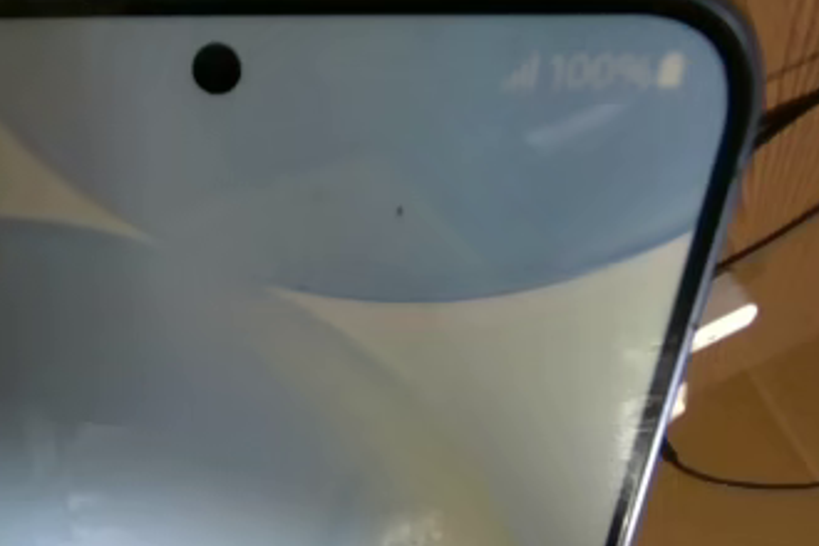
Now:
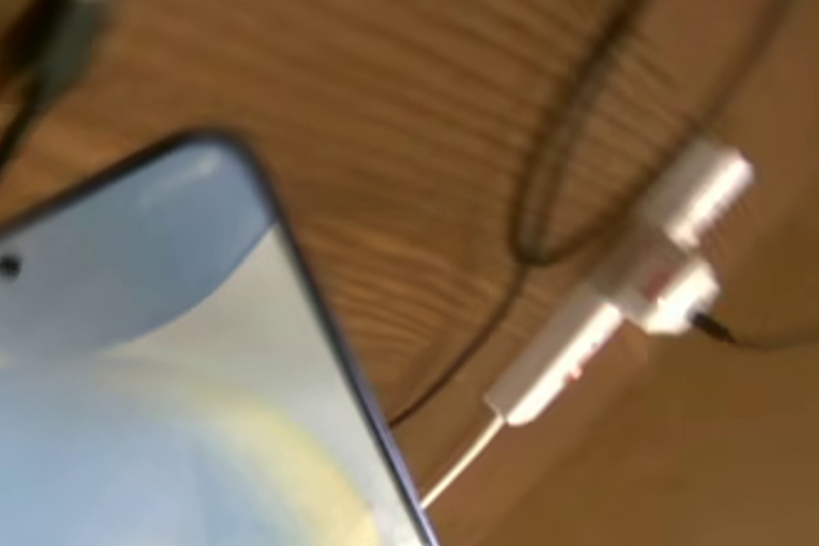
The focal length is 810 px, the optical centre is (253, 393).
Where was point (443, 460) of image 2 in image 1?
hidden
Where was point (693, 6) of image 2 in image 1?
[801, 148]
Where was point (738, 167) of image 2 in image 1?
[750, 311]
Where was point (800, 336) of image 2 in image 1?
[708, 481]
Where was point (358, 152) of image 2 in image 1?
hidden
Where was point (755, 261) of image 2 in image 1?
[698, 400]
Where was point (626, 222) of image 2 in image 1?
hidden
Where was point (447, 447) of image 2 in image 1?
hidden
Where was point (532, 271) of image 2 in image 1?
hidden
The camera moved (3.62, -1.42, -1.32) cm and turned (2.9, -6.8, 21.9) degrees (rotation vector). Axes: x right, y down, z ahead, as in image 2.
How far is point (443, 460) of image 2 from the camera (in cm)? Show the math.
Match in image 1: hidden, so can't triangulate
Depth by eye ≈ 58.7 cm
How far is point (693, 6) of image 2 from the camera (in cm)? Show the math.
Match in image 1: (801, 148)
Lens distortion: too large to triangulate
Depth by eye ≈ 33.9 cm
